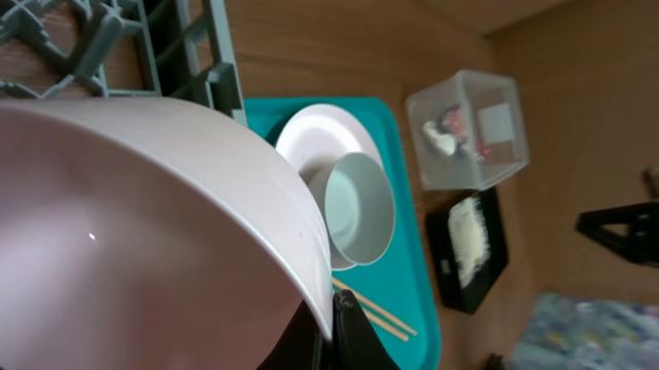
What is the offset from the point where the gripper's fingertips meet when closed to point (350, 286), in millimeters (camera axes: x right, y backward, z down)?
(24, -303, 86)

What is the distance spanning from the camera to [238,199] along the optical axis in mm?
70

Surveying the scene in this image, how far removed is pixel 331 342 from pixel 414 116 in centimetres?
52.6

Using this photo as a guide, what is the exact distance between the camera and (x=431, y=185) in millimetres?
555

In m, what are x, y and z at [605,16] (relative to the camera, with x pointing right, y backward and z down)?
(0.664, -0.801, -0.409)

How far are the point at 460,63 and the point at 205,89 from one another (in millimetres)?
694

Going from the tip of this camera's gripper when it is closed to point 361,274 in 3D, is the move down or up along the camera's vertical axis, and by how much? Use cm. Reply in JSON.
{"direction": "down", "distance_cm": 7.7}

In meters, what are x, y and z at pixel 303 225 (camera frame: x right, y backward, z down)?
(-0.007, -0.085, 0.010)

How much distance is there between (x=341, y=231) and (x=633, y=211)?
36.0 cm

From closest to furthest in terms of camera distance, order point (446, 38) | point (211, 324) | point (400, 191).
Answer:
point (211, 324)
point (400, 191)
point (446, 38)

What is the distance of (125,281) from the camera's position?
13.1 centimetres

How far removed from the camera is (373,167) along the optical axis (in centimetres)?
38.3

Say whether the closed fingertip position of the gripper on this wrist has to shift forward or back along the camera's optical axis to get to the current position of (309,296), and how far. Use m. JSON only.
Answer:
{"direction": "back", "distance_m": 0.026}

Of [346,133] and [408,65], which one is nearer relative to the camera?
[346,133]

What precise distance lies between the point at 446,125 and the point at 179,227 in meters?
0.461

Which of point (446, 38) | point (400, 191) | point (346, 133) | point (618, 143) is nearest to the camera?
point (346, 133)

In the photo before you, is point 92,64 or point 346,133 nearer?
point 92,64

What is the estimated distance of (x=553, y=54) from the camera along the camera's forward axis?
88.2 cm

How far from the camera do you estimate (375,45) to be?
50.6 centimetres

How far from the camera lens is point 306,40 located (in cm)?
39.7

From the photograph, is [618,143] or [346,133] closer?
[346,133]

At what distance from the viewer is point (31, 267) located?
11.2 cm

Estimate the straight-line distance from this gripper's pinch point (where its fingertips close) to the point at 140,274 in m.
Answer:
0.084

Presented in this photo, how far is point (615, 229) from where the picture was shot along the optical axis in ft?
1.439

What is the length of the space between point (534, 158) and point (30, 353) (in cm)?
109.9

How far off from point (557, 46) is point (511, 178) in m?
0.365

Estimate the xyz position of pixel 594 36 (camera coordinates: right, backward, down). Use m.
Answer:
(0.654, -0.822, -0.372)
